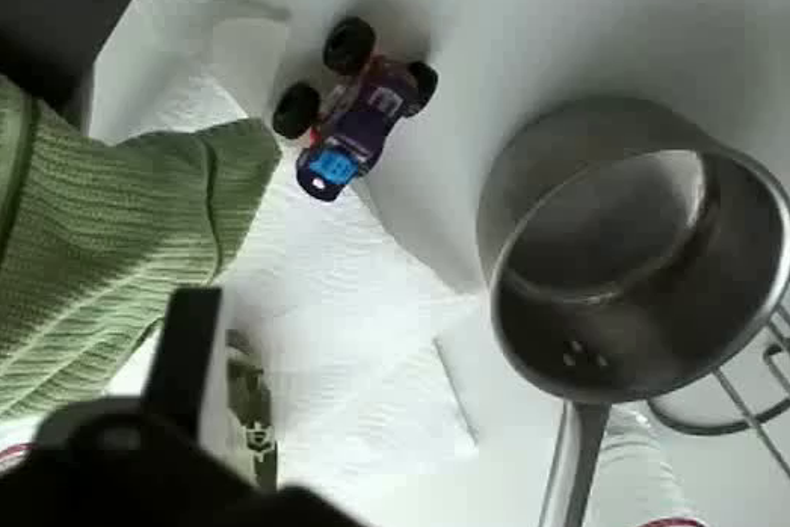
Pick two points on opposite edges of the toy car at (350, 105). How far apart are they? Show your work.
Real size ≈ 7.0 cm
Opposite edges: (296, 176), (387, 58)
Size in pixels = sqrt((387 - 296)^2 + (176 - 58)^2) = 149 px
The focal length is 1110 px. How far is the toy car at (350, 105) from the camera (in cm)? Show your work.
Depth = focal length * real size / size in pixels = 1110 * 7.0 / 149 = 52.1 cm
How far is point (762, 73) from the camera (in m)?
0.577
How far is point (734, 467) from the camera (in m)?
0.734
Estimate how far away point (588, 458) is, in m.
0.608
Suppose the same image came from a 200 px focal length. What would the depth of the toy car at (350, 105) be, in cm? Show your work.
Depth = focal length * real size / size in pixels = 200 * 7.0 / 149 = 9.4 cm
